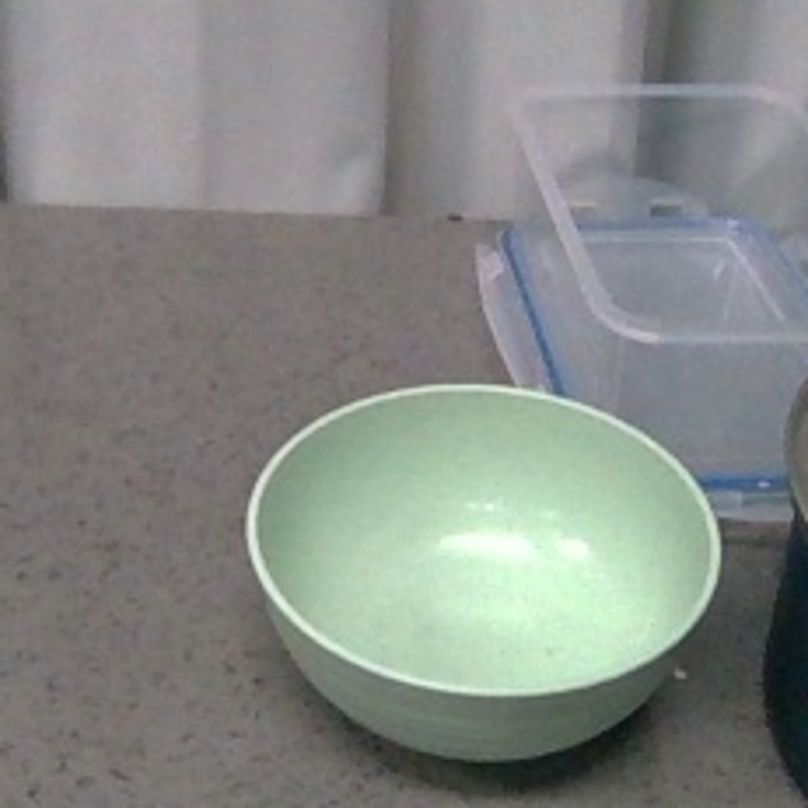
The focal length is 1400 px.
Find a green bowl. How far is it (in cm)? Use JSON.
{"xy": [487, 557], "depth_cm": 45.4}
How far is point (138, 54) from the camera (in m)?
0.644
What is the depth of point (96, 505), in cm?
49.6
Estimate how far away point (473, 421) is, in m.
0.455
